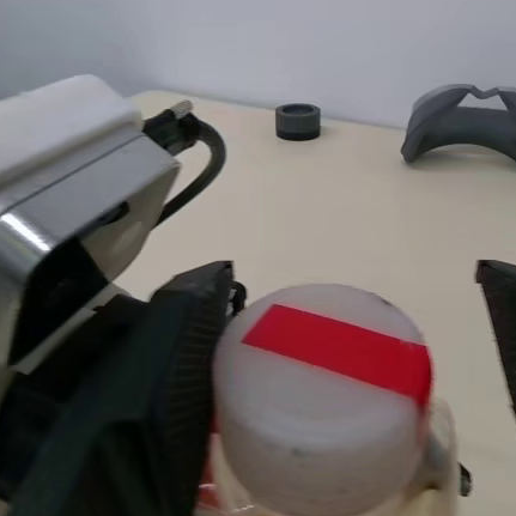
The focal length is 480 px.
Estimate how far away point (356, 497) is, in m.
0.075
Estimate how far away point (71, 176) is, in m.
0.084
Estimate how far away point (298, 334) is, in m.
0.088
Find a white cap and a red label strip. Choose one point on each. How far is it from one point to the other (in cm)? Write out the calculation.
White cap: pixel (322, 423), depth ≈ 7.3 cm
Red label strip: pixel (378, 359), depth ≈ 8.2 cm
Offset in the image plane ≈ 1.3 cm
Depth offset = 8.2 - 7.3 = 0.9 cm
Straight-line distance = √(offset in the image plane² + depth offset²) = √(1.3² + 0.9²) = 1.6 cm
